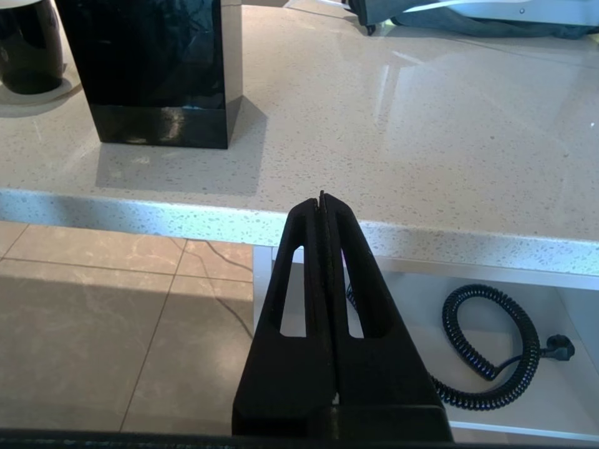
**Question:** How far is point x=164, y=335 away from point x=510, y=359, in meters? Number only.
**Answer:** 0.856

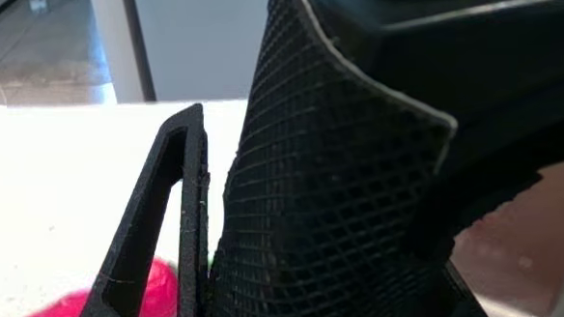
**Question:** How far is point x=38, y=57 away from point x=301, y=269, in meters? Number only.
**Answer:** 2.906

